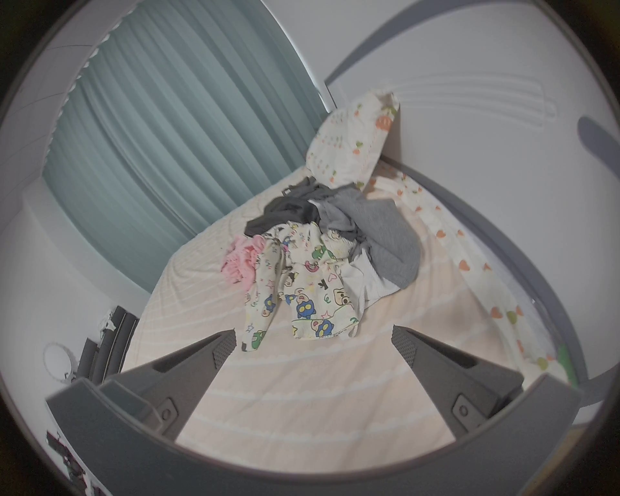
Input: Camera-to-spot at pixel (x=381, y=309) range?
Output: 28.7 centimetres.
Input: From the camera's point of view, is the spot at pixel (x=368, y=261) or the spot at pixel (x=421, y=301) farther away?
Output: Farther: the spot at pixel (x=368, y=261)
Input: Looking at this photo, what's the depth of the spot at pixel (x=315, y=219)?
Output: Estimated at 47.2 centimetres.
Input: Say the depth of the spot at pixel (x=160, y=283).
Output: It's 109.9 centimetres away.
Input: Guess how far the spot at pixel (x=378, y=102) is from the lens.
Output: The depth is 37.0 centimetres.
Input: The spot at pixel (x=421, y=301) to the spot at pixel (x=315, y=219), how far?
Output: They're about 33.4 centimetres apart.
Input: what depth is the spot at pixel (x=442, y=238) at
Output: Close to 31.0 centimetres.
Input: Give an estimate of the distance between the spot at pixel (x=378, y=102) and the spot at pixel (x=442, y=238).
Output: Around 42.0 centimetres, point to point.
